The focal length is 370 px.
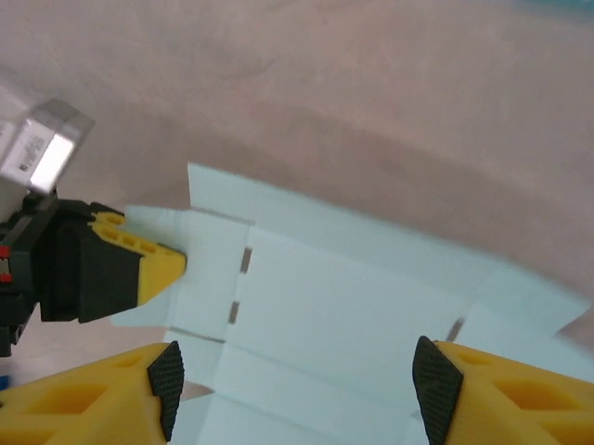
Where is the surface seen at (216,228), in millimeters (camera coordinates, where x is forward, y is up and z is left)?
(250, -3, 52)

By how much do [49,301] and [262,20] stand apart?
0.34 meters

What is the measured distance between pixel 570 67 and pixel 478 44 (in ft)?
0.25

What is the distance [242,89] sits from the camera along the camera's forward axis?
1.219 ft

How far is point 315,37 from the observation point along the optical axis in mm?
368

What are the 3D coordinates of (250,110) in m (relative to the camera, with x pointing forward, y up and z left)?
(0.363, 0.113, 0.042)

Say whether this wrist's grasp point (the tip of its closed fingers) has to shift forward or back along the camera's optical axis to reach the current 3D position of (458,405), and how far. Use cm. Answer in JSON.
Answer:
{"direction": "back", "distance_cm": 2.4}

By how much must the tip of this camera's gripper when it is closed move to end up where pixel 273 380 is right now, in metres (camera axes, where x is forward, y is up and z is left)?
(0.193, -0.088, 0.017)

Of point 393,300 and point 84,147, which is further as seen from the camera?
point 84,147

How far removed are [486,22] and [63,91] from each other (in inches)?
18.06

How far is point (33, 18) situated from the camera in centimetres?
46.7

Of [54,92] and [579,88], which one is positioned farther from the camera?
[54,92]

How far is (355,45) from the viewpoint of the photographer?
356 millimetres

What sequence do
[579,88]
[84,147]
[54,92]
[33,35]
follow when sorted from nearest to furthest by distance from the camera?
1. [579,88]
2. [84,147]
3. [54,92]
4. [33,35]

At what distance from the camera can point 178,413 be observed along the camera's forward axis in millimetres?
305

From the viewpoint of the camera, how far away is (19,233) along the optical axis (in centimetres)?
19.1

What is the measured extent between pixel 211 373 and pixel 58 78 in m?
0.39

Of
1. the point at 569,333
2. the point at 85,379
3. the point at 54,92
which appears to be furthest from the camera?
the point at 54,92

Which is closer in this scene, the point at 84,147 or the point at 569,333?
the point at 569,333

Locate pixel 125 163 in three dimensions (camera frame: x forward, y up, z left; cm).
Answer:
(38.0, 6.3, 17.5)

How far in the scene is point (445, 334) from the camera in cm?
26.8

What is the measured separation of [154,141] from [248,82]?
0.376 ft

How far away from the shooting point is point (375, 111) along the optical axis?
334 millimetres

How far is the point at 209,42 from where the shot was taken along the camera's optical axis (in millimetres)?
396

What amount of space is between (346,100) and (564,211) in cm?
20.3

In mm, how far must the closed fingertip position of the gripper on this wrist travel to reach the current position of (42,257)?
170

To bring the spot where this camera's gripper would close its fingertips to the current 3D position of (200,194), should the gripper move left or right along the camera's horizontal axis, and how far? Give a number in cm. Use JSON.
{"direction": "left", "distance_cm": 6.3}
